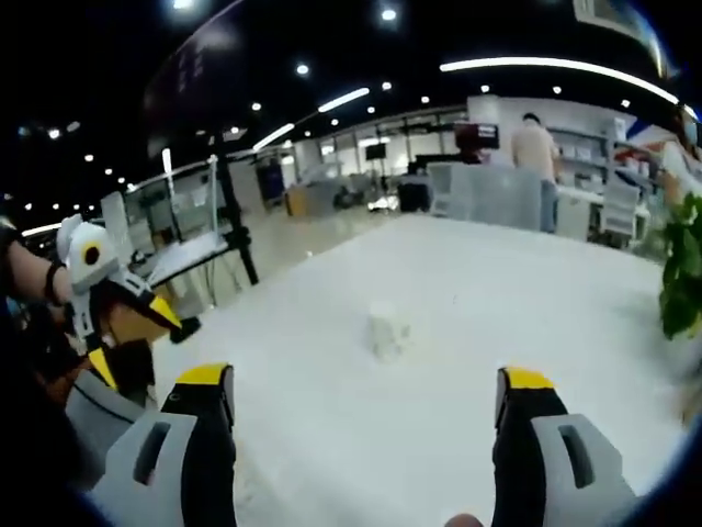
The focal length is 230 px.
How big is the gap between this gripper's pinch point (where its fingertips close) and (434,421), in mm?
182

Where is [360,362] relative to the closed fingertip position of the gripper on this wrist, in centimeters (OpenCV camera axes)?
(-1.5, 9.2, 21.1)

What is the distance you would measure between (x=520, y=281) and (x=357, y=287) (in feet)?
1.322

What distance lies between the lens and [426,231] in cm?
89.3

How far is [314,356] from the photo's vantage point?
364mm

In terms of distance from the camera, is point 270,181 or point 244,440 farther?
point 270,181

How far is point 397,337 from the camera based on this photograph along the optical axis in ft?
1.044

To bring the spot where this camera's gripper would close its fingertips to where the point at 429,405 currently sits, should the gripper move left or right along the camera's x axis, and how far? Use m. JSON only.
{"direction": "right", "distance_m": 0.073}

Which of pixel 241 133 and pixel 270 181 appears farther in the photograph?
pixel 270 181

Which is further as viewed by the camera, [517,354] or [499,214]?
[499,214]

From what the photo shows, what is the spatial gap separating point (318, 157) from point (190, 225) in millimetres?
3877

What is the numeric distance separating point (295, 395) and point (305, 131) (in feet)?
20.086

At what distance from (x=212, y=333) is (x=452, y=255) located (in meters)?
0.674

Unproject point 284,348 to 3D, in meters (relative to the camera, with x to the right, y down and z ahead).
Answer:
(-0.141, 0.146, 0.386)

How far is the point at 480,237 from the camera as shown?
75.6 centimetres

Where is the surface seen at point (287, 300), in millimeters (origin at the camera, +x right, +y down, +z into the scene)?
(-183, 80, 545)

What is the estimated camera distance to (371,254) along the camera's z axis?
744 mm

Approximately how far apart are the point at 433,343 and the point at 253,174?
632.1cm

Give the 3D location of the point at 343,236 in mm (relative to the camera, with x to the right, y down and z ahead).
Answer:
(-313, -506, 3812)

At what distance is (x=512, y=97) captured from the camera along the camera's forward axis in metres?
3.035

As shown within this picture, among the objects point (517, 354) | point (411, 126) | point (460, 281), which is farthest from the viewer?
point (411, 126)

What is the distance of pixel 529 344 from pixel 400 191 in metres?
4.554

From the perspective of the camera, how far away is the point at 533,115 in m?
1.404

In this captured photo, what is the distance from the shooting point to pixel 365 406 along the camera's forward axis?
10.39 inches

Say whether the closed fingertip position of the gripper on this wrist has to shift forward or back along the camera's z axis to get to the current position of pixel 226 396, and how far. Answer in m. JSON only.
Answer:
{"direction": "back", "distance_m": 0.053}

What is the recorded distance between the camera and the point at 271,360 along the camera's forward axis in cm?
36.0

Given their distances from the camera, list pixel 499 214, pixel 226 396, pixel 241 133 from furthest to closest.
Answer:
1. pixel 241 133
2. pixel 499 214
3. pixel 226 396
